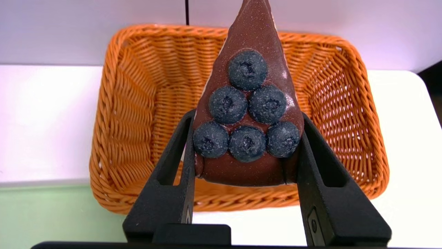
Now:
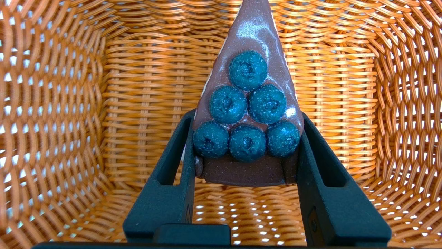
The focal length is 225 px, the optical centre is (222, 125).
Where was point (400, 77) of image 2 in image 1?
[321, 105]
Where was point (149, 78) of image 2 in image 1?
[178, 108]
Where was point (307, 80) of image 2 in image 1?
hidden
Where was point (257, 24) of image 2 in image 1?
moved
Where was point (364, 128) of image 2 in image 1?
hidden
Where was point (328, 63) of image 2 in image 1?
hidden
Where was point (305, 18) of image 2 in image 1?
hidden
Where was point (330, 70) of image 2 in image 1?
hidden
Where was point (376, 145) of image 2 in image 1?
hidden
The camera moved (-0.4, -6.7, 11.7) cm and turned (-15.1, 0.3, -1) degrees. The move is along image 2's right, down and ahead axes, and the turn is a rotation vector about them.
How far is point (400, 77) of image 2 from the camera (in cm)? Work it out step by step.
Match in image 1: (321, 105)
Lens distortion: small
Without the rotation = (321, 105) rotated by (15.1, -0.3, 1) degrees = (326, 44)
Parallax in x = 326 - 400 = -74 px
Pixels from centre = 326 - 222 = 104 px
Depth = (focal length × move right - pixels from centre × move ahead) / parallax = (225 × (-0.4) - 104 × 11.7) / (-74) = (-90 - 1216.8) / (-74) = -1306.8 / (-74) = 17.7 cm
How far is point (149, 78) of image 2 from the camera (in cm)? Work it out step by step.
Match in image 1: (178, 108)
Lens distortion: small
Without the rotation = (178, 108) rotated by (15.1, -0.3, 1) degrees = (175, 45)
Parallax in y = 45 - 78 = -33 px
Pixels from centre = 45 - 125 = -80 px
Depth = (focal length × move down - pixels from centre × move ahead) / parallax = (225 × (-6.7) - (-80) × 11.7) / (-33) = (-1507.5 - (-936)) / (-33) = -571.5 / (-33) = 17.3 cm
